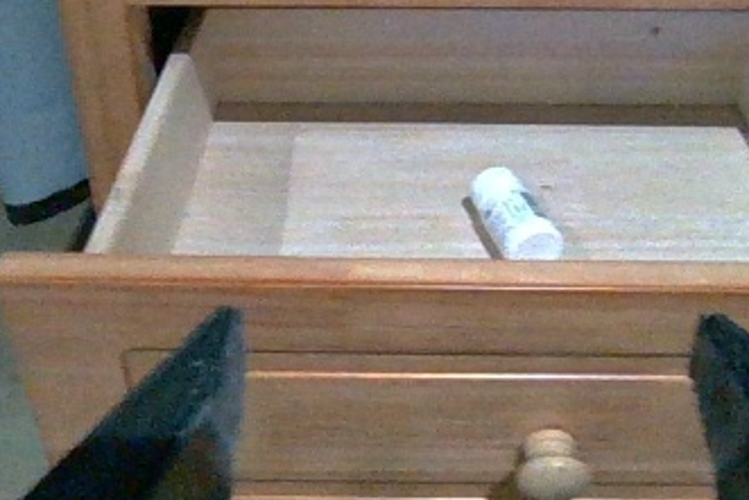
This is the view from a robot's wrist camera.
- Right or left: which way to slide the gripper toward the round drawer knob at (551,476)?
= right
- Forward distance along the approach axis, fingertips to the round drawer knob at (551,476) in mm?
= 139
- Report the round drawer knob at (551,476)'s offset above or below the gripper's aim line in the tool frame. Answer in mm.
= 185 down
